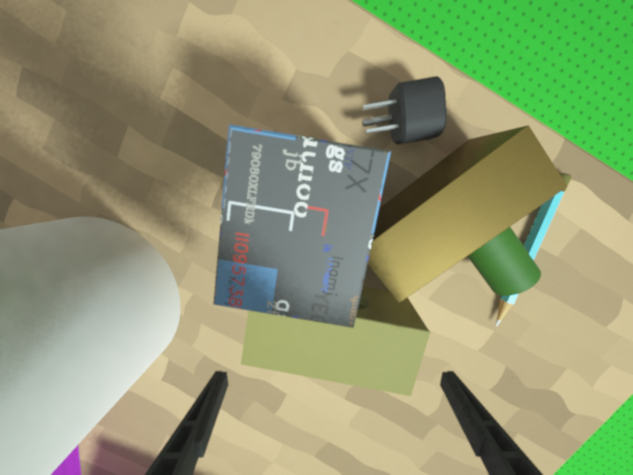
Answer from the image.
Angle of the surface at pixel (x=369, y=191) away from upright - 90 deg
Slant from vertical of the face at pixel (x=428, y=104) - 90 deg
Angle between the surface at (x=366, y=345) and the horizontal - 0 deg
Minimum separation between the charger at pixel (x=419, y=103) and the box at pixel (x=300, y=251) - 1.6 cm
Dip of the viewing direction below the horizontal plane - 77 deg
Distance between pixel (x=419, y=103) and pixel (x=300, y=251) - 11.0 cm
